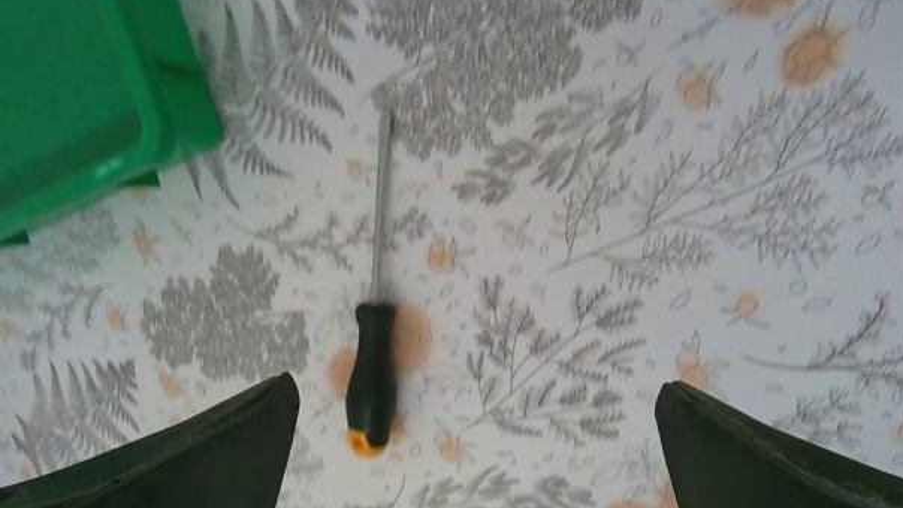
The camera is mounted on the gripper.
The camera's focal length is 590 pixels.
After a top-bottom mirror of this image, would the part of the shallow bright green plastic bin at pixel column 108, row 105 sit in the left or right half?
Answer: left
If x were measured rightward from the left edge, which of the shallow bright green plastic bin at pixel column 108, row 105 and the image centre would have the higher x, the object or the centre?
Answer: the centre
